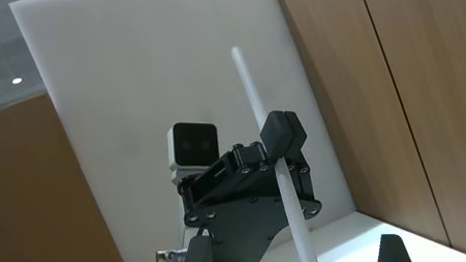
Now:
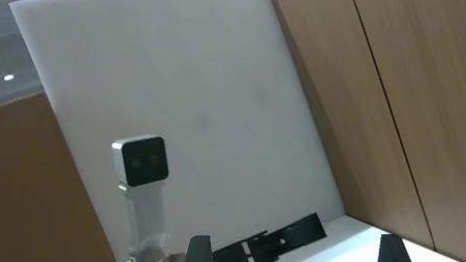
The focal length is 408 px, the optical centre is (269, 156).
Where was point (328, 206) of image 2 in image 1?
[338, 203]
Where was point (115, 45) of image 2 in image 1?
[117, 43]
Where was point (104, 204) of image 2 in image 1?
[111, 205]
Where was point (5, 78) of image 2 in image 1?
[13, 81]
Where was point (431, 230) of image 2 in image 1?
[446, 226]
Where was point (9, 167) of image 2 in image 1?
[14, 169]
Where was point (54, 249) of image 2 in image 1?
[61, 251]
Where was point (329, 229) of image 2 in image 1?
[339, 226]
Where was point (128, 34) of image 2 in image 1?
[130, 32]
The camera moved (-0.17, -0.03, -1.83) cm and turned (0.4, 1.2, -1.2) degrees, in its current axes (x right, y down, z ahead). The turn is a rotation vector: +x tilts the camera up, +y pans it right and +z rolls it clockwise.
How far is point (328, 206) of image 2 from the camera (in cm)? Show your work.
In image 1: (338, 203)
Lens distortion: small
Without the rotation = (338, 203) rotated by (-0.4, -1.2, 1.2) degrees = (328, 207)
Shift in y = 207 - 206 = 1 px, too small to triangulate
Depth ≈ 102.2 cm
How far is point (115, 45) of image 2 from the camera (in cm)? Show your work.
In image 1: (117, 43)
Lens distortion: small
Without the rotation = (117, 43) rotated by (-0.4, -1.2, 1.2) degrees = (110, 42)
Shift in x = 110 - 115 = -5 px, too small to triangulate
Depth ≈ 85.4 cm
